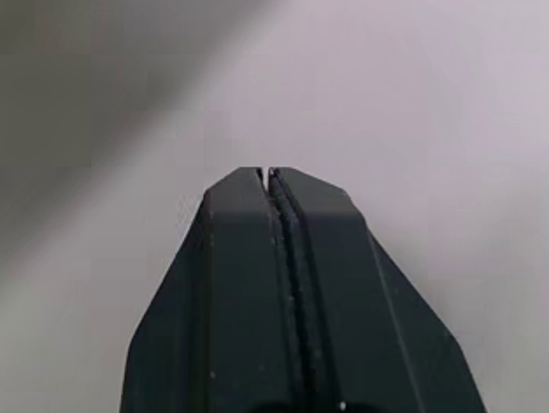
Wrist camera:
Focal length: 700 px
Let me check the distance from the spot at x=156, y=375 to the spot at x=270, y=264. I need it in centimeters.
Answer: 1.6 centimeters
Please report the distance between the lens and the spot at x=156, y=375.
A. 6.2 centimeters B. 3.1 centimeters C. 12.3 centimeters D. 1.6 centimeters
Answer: A
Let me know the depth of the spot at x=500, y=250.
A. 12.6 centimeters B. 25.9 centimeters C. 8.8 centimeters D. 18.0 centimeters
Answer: A
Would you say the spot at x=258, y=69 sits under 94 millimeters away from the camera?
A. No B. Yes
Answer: A
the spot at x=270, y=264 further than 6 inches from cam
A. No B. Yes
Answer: A
